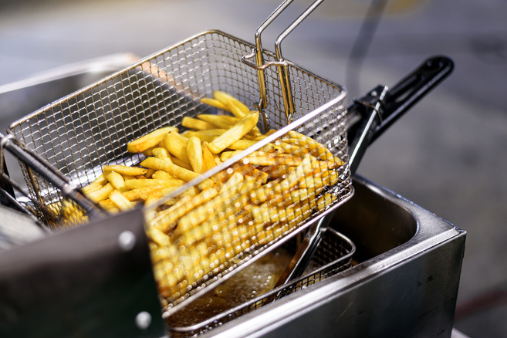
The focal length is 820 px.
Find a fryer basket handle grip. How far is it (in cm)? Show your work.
Position in the image: (412, 90)
Edges: (370, 140), (447, 57)
Span in pixels = sqrt((447 - 370)^2 + (140 - 57)^2) = 113 px
True span ≈ 9.3 cm
Depth = focal length * true span / span in pixels = 820 * 9.3 / 113 = 67.5 cm
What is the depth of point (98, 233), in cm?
45.0
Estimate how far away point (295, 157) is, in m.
0.55
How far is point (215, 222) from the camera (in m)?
0.52
